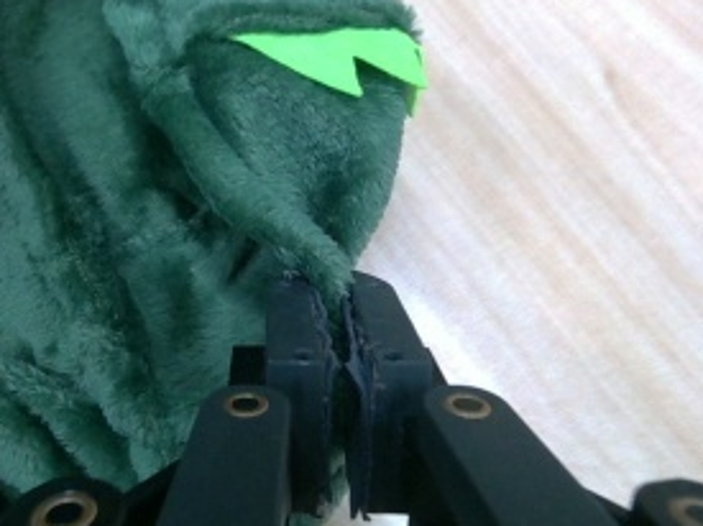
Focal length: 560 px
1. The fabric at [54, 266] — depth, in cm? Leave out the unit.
11.1
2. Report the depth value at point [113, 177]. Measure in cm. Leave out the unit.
11.9
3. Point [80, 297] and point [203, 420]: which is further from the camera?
point [80, 297]
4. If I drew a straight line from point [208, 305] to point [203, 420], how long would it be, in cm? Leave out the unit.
5.8
